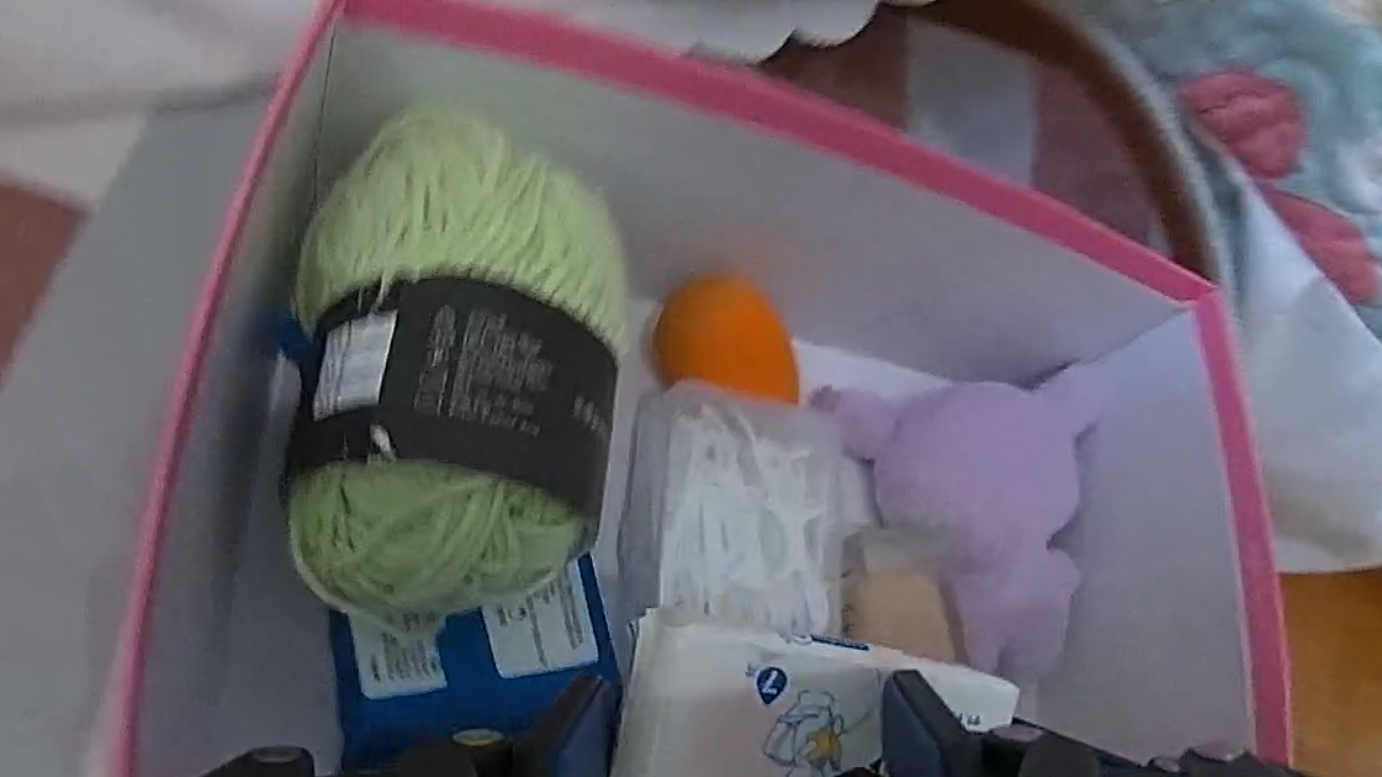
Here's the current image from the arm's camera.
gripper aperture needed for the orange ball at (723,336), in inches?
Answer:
approximately 1.6 inches
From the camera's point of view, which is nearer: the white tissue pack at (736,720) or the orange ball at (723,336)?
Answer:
the white tissue pack
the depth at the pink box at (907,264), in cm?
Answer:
approximately 27.1 centimetres
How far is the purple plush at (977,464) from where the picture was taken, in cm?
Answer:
approximately 29.4 centimetres
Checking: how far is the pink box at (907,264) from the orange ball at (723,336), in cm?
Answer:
approximately 6.1 centimetres
